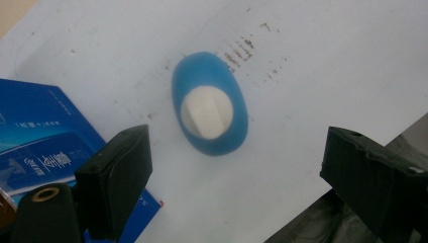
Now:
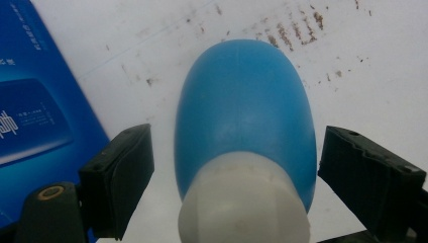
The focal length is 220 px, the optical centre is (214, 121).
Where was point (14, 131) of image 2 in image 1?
[69, 163]
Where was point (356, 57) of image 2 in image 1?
[281, 58]
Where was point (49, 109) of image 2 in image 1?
[85, 150]
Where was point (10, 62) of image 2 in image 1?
[57, 123]
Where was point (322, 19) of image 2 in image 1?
[251, 42]
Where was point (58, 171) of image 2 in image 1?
hidden
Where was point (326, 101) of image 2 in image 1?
[274, 92]
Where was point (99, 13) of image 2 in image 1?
[106, 81]
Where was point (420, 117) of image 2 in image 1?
[339, 83]
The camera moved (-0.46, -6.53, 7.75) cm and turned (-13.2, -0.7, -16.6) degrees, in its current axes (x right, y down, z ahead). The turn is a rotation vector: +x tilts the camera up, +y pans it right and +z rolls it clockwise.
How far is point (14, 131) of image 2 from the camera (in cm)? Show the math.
In image 1: (69, 163)
Lens distortion: small
With the camera's turn undone = (69, 163) rotated by (13.2, 0.7, 16.6) degrees = (74, 70)
Parallax in y = 70 - 131 = -61 px
Pixels from centre = 70 - 121 = -51 px
Depth = (focal length · move down - pixels from centre · move ahead) / parallax = (220 · (-6.53) - (-51) · 7.75) / (-61) = (-1436.6 - (-395.25)) / (-61) = -1041.35 / (-61) = 17.1 cm
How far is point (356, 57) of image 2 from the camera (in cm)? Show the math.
In image 1: (281, 58)
Lens distortion: small
With the camera's turn undone = (281, 58) rotated by (13.2, 0.7, 16.6) degrees = (314, 24)
Parallax in x = 314 - 356 = -42 px
Pixels from centre = 314 - 214 = 100 px
Depth = (focal length · move right - pixels from centre · move ahead) / parallax = (220 · (-0.46) - 100 · 7.75) / (-42) = (-101.2 - 775) / (-42) = -876.2 / (-42) = 20.9 cm
